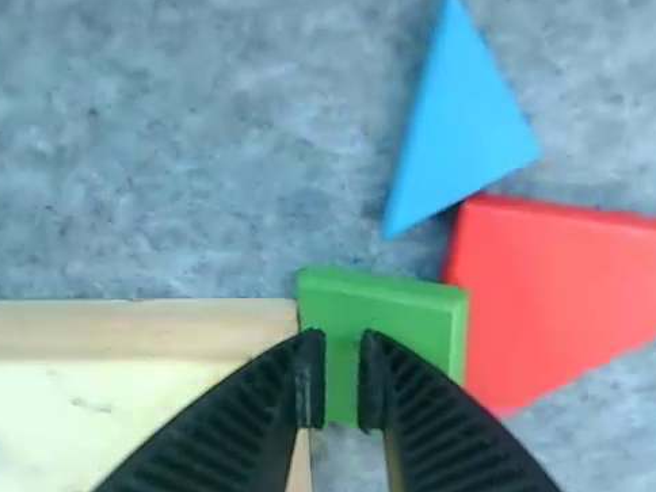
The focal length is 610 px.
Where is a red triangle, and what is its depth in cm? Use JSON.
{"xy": [580, 294], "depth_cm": 12.1}
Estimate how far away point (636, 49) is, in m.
0.111
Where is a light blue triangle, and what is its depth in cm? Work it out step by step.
Position in the image: (458, 126)
Opposite edges: (411, 111), (538, 146)
Apparent size = √((538 − 411)² + (146 − 111)²) = 132 px
Actual size ≈ 2.4 cm
Distance = focal length × actual size ÷ apparent size = 610 × 2.4 ÷ 132 = 11.1 cm
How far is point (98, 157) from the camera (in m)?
0.123
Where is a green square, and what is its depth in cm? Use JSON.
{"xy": [384, 316], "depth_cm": 12.3}
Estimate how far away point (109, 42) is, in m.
0.114
